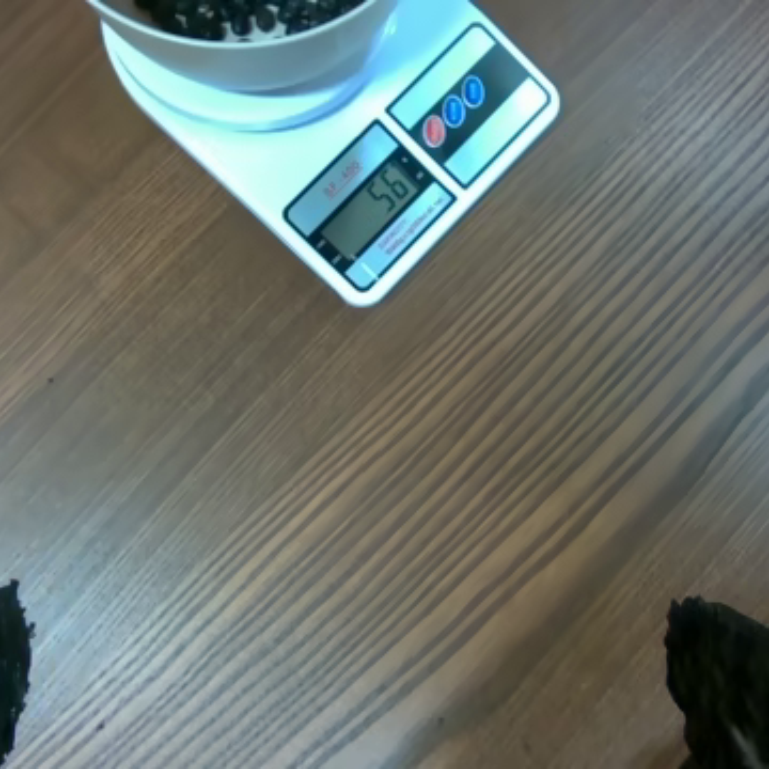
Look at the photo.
Using the gripper's own axes, the move from the fingertips to the display near (379, 201) is 1 centimetre to the right, 1 centimetre up and 26 centimetres forward.
The scale near (359, 159) has a depth from the camera of 33 centimetres.
